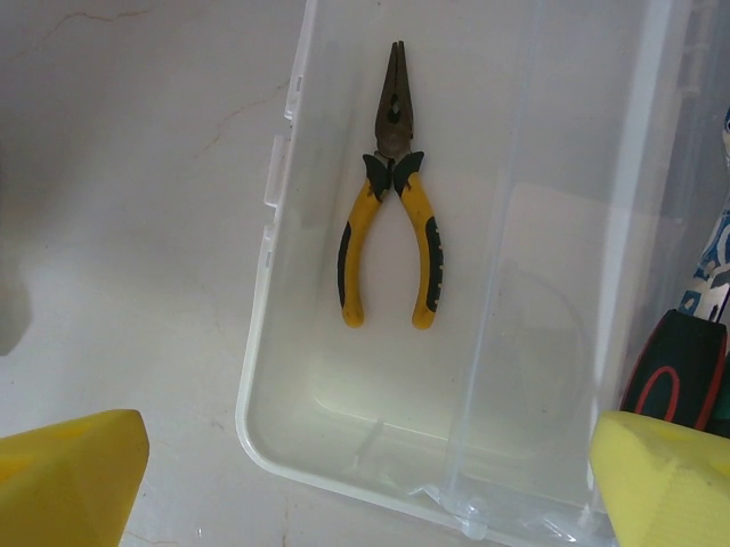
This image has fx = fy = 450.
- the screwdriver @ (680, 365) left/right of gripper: right
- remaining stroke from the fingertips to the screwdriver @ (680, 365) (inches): 1.8
